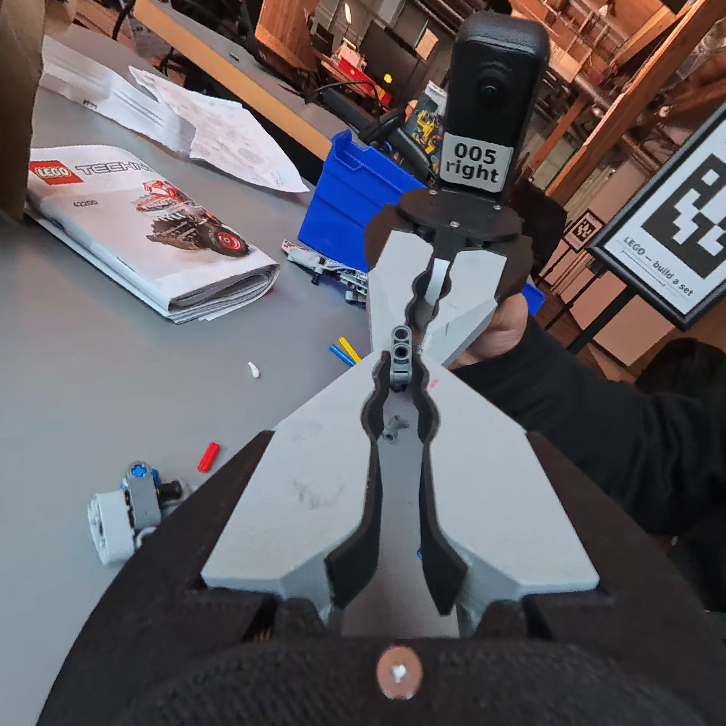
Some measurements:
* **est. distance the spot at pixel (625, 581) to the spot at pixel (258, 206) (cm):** 48
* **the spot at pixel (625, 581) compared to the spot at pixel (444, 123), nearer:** spot at pixel (625, 581)
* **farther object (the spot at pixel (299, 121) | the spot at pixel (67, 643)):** spot at pixel (299, 121)
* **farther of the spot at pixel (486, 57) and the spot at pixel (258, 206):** spot at pixel (258, 206)
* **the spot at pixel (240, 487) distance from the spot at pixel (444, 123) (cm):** 22
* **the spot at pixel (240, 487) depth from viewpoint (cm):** 8
